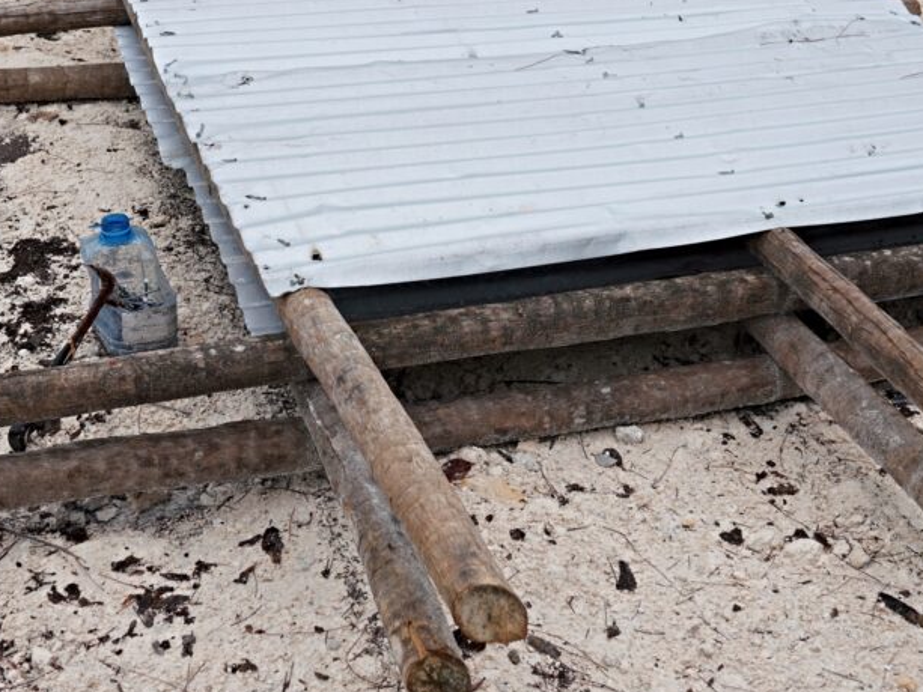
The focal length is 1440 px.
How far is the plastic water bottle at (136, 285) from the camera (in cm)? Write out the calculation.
Opposite edges: (116, 212), (139, 353)
Real span ≈ 31.8 cm
Span in pixels = √((139 − 116)² + (353 − 212)²) = 143 px
Distance = focal length × real span / span in pixels = 1440 × 31.8 / 143 = 320.2 cm
